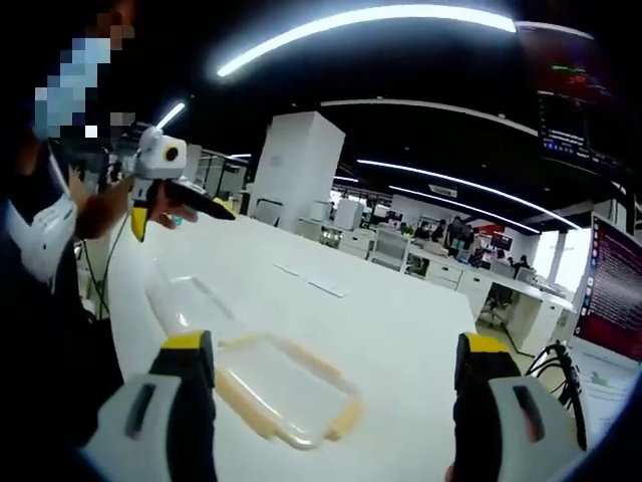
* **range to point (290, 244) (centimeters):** 117
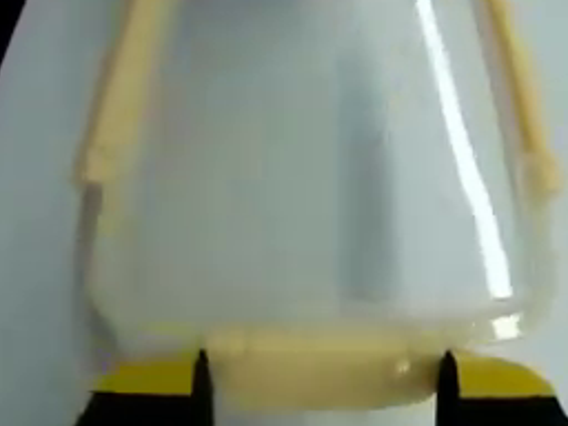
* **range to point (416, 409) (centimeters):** 21
